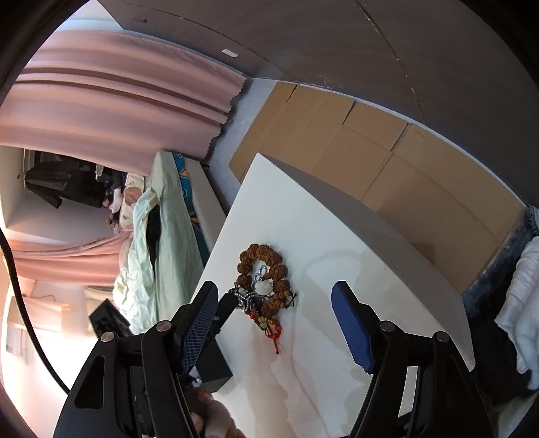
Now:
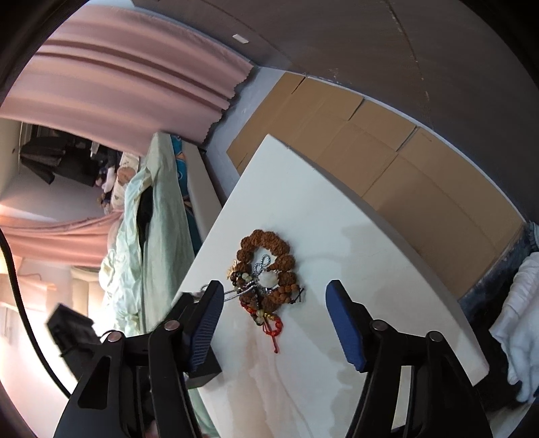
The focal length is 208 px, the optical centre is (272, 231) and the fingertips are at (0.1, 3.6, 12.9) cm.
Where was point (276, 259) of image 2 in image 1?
[270, 269]
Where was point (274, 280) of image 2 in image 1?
[268, 288]
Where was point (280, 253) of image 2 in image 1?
[273, 264]
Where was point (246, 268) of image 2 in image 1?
[246, 279]
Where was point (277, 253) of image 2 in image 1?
[270, 264]
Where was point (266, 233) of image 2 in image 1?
[261, 246]
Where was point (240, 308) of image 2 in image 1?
[244, 315]
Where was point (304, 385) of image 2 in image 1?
[304, 382]
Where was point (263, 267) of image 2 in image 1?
[261, 277]
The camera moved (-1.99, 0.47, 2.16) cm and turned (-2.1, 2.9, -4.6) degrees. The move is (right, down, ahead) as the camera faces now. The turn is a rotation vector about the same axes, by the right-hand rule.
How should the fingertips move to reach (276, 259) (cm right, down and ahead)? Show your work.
In image 1: (270, 269)
Lens distortion: small
With the camera's turn undone = (270, 269) rotated by (2.1, -2.9, 4.6) degrees = (257, 261)
Parallax in x = 257 - 276 = -19 px
Pixels from centre = 257 - 272 = -15 px
Depth = (focal length × move right - pixels from centre × move ahead) / parallax = (208 × (-1.99) - (-15) × 2.16) / (-19) = (-413.92 - (-32.4)) / (-19) = -381.52 / (-19) = 20.1 cm
Right of the camera = (x - centre x) × depth / focal length = (276 - 272) × 20.1 / 208 = 0.4 cm
Down from the camera = (y - centre y) × depth / focal length = (259 - 231) × 20.1 / 208 = 2.7 cm
Offset = (right, down, depth) - fingertips = (0.4, 2.7, 20.1) - (0.1, 3.6, 12.9) = (0.3, -0.9, 7.2) cm
Is that point where the fingertips would close? no
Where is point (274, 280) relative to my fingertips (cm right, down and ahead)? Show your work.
In image 1: (268, 288)
Lens distortion: small
With the camera's turn undone = (268, 288) rotated by (2.1, -2.9, 4.6) degrees = (253, 279)
Parallax in x = 253 - 274 = -21 px
Pixels from centre = 253 - 272 = -19 px
Depth = (focal length × move right - pixels from centre × move ahead) / parallax = (208 × (-1.99) - (-19) × 2.16) / (-21) = (-413.92 - (-41.04)) / (-21) = -372.88 / (-21) = 17.8 cm
Right of the camera = (x - centre x) × depth / focal length = (274 - 272) × 17.8 / 208 = 0.2 cm
Down from the camera = (y - centre y) × depth / focal length = (280 - 231) × 17.8 / 208 = 4.2 cm
Offset = (right, down, depth) - fingertips = (0.2, 4.2, 17.8) - (0.1, 3.6, 12.9) = (0.1, 0.6, 4.9) cm
Is that point where the fingertips would close? no
